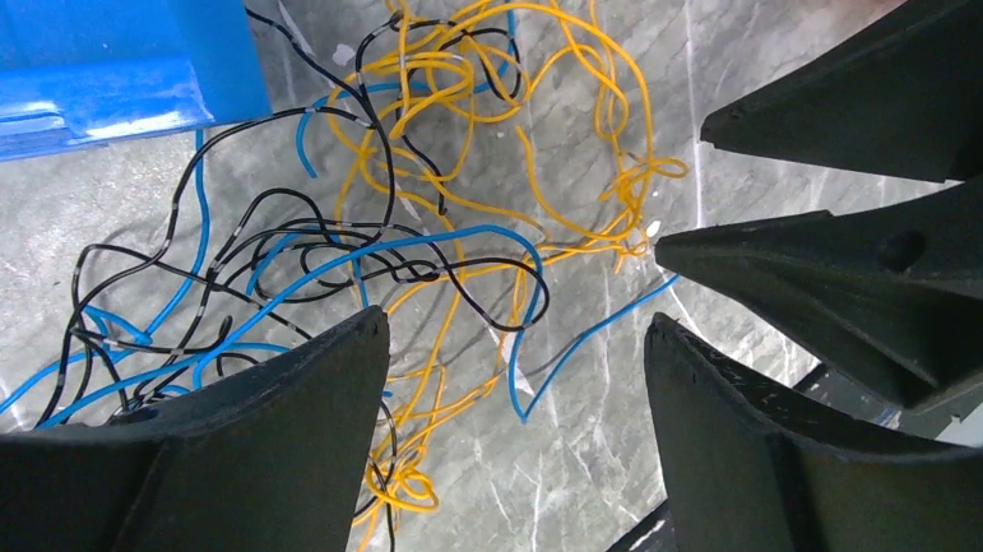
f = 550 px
how far ahead along the gripper direction is the blue bin @ <116, 50>
Answer: roughly 2.1 cm
How big is the sideways gap from the hand to the blue bin @ <116, 50>, and which way?
Answer: 8.0 cm to the left
